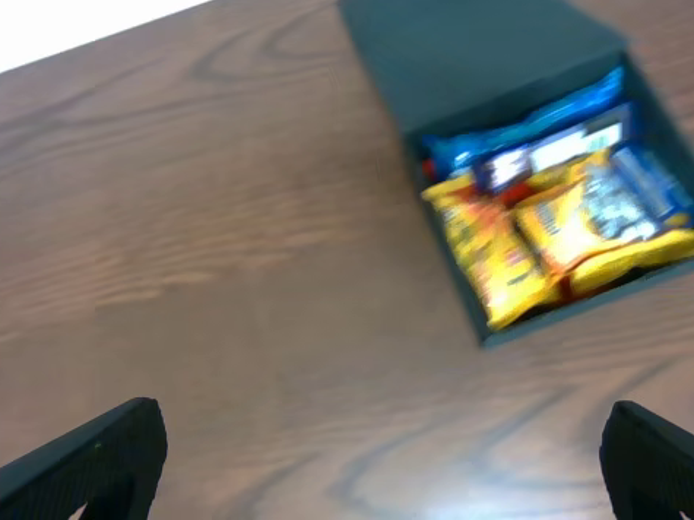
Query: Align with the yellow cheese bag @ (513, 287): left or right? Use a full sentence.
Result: To center on the yellow cheese bag @ (513, 287), the arm must translate right.
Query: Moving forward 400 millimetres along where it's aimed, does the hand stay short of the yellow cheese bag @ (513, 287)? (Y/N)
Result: N
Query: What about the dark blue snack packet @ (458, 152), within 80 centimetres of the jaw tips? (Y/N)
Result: Y
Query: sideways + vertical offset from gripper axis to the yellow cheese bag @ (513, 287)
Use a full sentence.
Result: The in-plane displacement from the gripper axis to the yellow cheese bag @ (513, 287) amounts to 99 millimetres to the right and 100 millimetres down.
